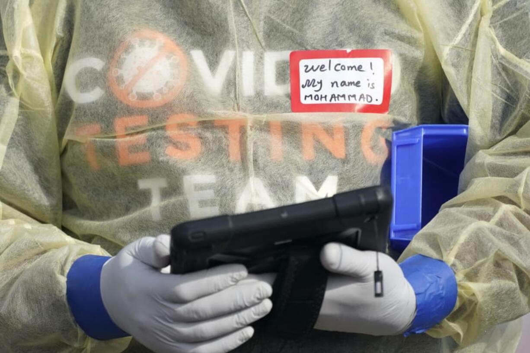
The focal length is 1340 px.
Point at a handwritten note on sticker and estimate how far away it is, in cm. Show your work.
Position in the image: (340, 81)
Edges: (291, 81), (391, 80)
Size in the image = √((391 − 291)² + (81 − 80)²) = 100 px
Actual size ≈ 12.0 cm
Distance from the camera = focal length × actual size ÷ size in the image = 1340 × 12.0 ÷ 100 = 160.8 cm
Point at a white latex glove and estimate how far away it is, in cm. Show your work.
Position in the image: (359, 294)
Edges: (320, 259), (408, 325)
Size in the image = √((408 − 320)² + (325 − 259)²) = 110 px
Actual size ≈ 11.6 cm
Distance from the camera = focal length × actual size ÷ size in the image = 1340 × 11.6 ÷ 110 = 141.3 cm
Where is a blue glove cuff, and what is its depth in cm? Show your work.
Position in the image: (89, 298)
Edges: (79, 258), (101, 338)
Size in the image = √((101 − 79)² + (338 − 258)²) = 83 px
Actual size ≈ 9.2 cm
Distance from the camera = focal length × actual size ÷ size in the image = 1340 × 9.2 ÷ 83 = 148.5 cm
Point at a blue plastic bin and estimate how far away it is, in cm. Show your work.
Position in the image: (423, 175)
Edges: (396, 249), (442, 125)
Size in the image = √((442 − 396)² + (249 − 125)²) = 132 px
Actual size ≈ 15.8 cm
Distance from the camera = focal length × actual size ÷ size in the image = 1340 × 15.8 ÷ 132 = 160.4 cm
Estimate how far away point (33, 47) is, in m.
1.623
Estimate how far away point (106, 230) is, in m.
1.612
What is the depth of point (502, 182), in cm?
154.2
